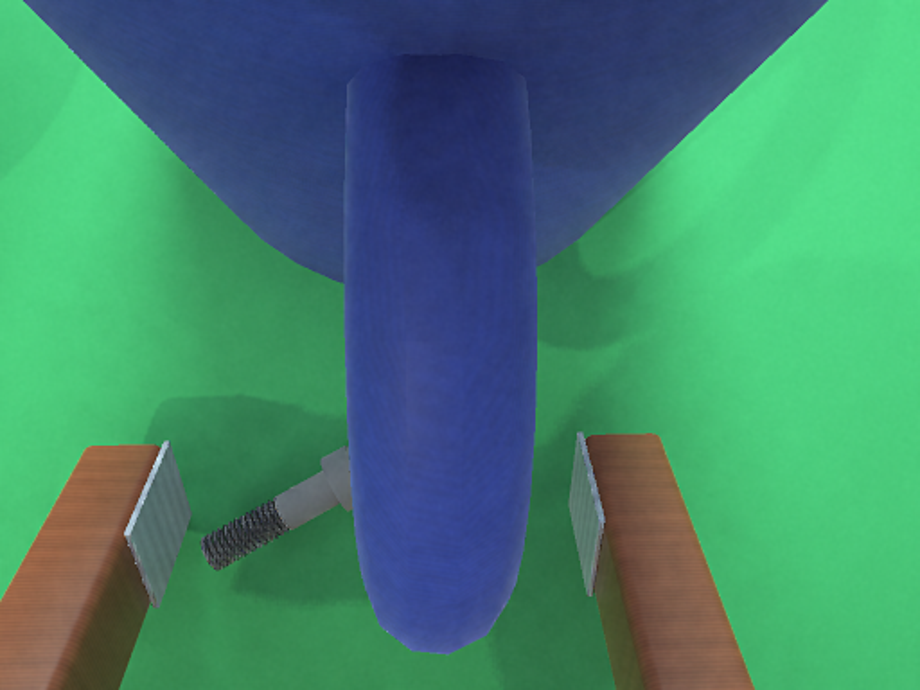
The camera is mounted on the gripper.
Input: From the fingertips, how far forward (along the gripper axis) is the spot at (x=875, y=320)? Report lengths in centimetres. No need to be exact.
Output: 2 centimetres
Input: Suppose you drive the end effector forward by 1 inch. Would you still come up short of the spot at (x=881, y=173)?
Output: yes
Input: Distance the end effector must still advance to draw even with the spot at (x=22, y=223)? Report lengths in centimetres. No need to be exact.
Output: 3 centimetres
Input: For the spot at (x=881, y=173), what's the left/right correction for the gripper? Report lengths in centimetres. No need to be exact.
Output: right: 9 centimetres
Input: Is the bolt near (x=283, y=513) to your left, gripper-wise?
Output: yes
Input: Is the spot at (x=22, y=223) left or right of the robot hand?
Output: left
